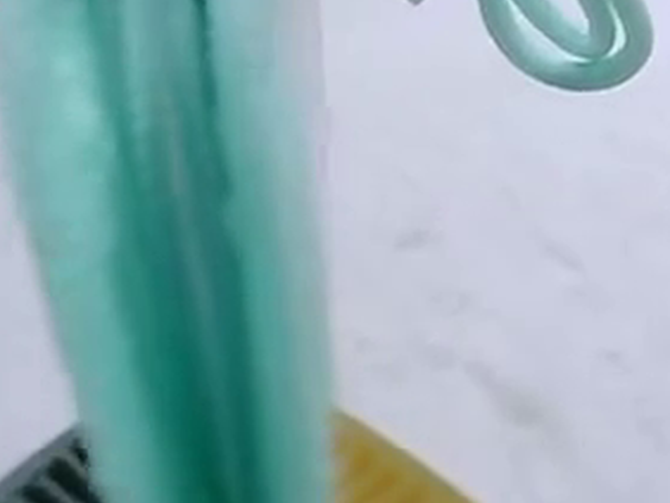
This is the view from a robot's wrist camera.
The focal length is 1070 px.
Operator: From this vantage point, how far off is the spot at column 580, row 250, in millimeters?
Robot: 350 mm
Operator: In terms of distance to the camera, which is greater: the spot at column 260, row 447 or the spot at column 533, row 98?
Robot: the spot at column 533, row 98
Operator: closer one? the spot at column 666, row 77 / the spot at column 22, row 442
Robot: the spot at column 22, row 442
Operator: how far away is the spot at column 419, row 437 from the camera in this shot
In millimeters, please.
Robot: 307 mm
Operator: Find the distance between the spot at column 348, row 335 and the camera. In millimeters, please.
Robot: 334 mm
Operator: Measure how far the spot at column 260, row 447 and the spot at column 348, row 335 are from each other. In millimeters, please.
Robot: 204 mm
